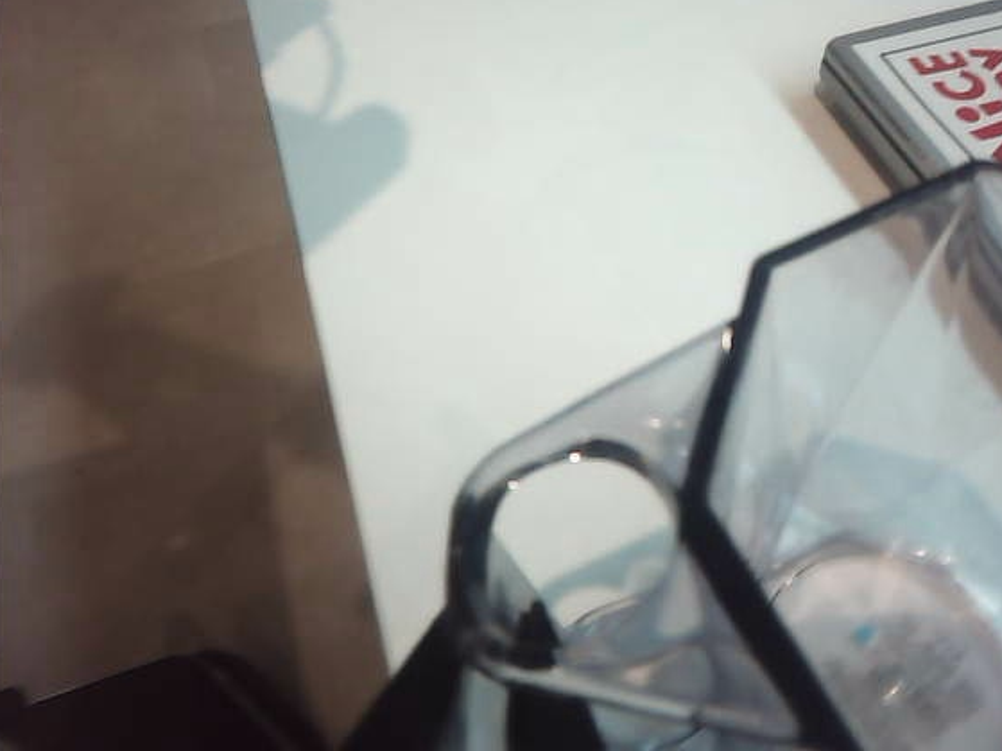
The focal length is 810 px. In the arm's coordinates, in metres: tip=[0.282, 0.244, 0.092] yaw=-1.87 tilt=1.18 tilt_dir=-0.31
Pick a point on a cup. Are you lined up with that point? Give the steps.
Cup: at (850, 484)
Where the gripper would land if lowered straight down: (518, 744)
Offset right in the picture ≈ 0.073 m
Offset up in the picture ≈ 0.055 m
Picture right, in the arm's axes = (cos(yaw), sin(yaw)) = (cos(-1.87), sin(-1.87)) = (-0.295, -0.956)
Picture up, in the arm's axes = (-sin(yaw), cos(yaw)) = (0.956, -0.295)
Move = offset right × picture right + offset up × picture up = 0.073 × (-0.295, -0.956) + 0.055 × (0.956, -0.295) = (0.031, -0.086) m
Goal = tip + move = (0.282, 0.244) + (0.031, -0.086) = (0.313, 0.158) m
Distance to move = √(0.031² + (-0.086)²) = 0.091 m
Lined up (within 0.02 m)? 0.091 ≥ 0.02, so no
